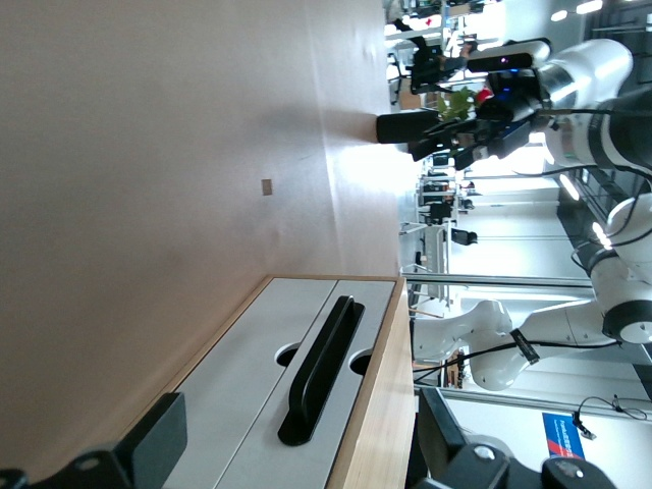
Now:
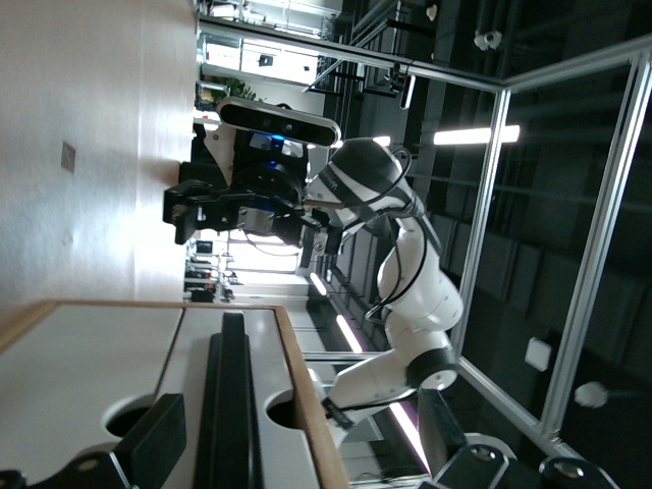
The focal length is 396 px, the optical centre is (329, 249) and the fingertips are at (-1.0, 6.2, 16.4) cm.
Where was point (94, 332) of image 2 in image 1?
[284, 299]
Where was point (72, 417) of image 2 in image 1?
[264, 353]
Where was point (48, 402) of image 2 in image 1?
[257, 343]
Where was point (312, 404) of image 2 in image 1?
[376, 360]
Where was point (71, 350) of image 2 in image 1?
[272, 312]
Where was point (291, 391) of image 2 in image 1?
[372, 349]
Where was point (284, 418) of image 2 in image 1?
[364, 365]
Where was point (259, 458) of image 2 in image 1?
[331, 387]
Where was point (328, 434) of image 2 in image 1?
[374, 380]
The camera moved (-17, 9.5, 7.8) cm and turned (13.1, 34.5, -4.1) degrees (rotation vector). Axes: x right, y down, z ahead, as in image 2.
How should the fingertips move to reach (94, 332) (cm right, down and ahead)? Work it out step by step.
Same point in image 1: (284, 299)
Lens distortion: small
Corrected for the turn = (284, 299) rotated by (-13.1, -34.5, 4.1) degrees = (-42, 417)
Disparity in x = -42 - 94 = -136 px
Pixels from centre = -42 - 329 = -371 px
Depth = (focal length * move right - pixels from centre * move ahead) / disparity = (396 * (-17) - (-371) * 7.8) / (-136) = (-6732 - (-2893.8)) / (-136) = -3838.2 / (-136) = 28.2 cm
Right of the camera ~ -16.9 cm
Down from the camera ~ 6.0 cm
From the fingertips = (right, down, depth) - fingertips = (-16.9, 6.0, 28.2) - (-1.0, 6.2, 16.4) = (-15.9, -0.2, 11.8) cm
Would closing now pinch that exact spot? no
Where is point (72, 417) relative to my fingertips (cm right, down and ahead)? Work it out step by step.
Same point in image 1: (264, 353)
Lens distortion: small
Corrected for the turn = (264, 353) rotated by (-13.1, -34.5, 4.1) degrees = (-101, 509)
Disparity in x = -101 - 72 = -173 px
Pixels from centre = -101 - 329 = -430 px
Depth = (focal length * move right - pixels from centre * move ahead) / disparity = (396 * (-17) - (-430) * 7.8) / (-173) = (-6732 - (-3354)) / (-173) = -3378 / (-173) = 19.5 cm
Right of the camera ~ -12.8 cm
Down from the camera ~ 8.4 cm
From the fingertips = (right, down, depth) - fingertips = (-12.8, 8.4, 19.5) - (-1.0, 6.2, 16.4) = (-11.8, 2.2, 3.1) cm
Would closing now pinch that exact spot? no
